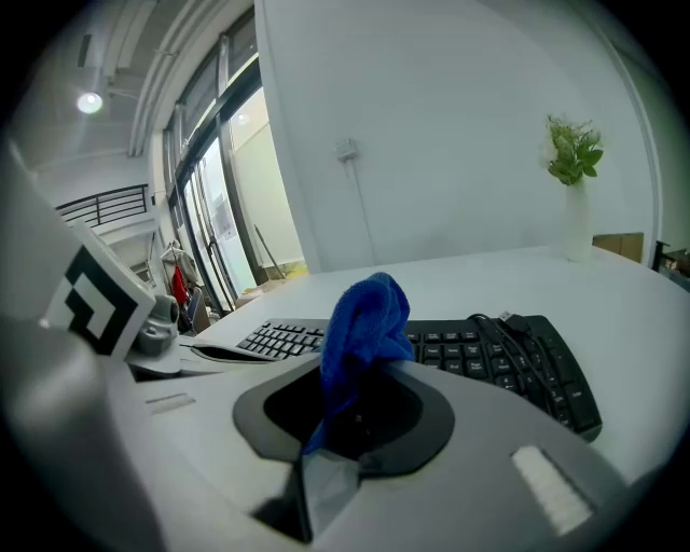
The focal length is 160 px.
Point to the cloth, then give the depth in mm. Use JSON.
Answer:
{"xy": [366, 325], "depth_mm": 79}

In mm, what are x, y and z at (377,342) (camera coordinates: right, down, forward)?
(16, 36, 80)

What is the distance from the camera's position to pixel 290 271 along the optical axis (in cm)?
141.8

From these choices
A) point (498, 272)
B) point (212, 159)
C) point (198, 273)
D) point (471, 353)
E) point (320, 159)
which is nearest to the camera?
point (471, 353)

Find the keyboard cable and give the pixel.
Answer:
(516, 344)

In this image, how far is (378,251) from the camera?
0.707m

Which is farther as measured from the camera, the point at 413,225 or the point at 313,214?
the point at 313,214

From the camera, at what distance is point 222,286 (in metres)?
1.968

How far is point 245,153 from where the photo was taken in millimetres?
1152

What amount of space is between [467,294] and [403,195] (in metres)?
0.480

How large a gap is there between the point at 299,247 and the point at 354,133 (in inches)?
35.60

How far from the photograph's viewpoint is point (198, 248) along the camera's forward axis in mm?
2033

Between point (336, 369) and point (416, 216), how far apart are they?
645 mm

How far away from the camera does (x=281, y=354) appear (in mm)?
199

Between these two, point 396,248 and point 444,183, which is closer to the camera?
point 444,183

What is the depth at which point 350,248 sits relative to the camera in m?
0.754

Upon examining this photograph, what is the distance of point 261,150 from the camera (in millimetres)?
1076

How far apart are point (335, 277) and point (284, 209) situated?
91.4 cm

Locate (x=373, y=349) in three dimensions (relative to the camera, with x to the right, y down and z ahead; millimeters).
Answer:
(13, 40, 79)
